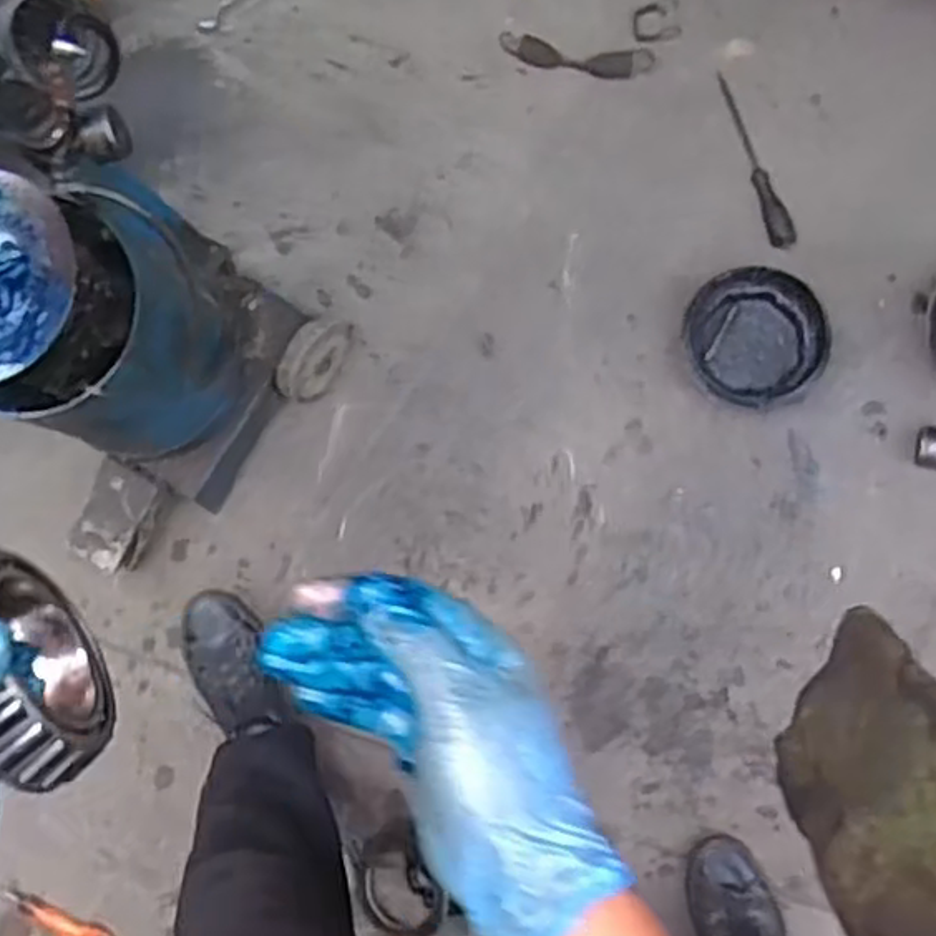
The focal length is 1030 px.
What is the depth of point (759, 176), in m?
1.223
